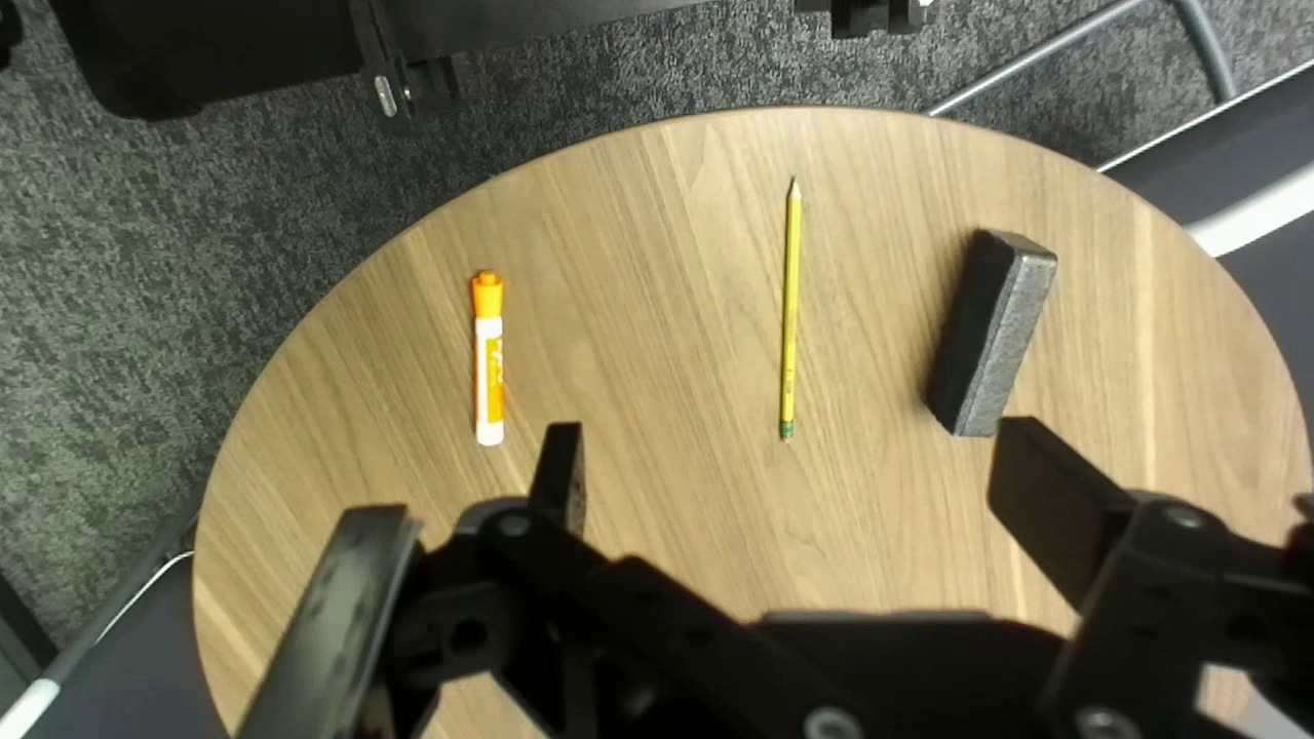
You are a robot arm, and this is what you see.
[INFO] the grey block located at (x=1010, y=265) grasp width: 2 inches
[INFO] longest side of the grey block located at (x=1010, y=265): 5 inches
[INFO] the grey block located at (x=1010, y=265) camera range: 18 inches
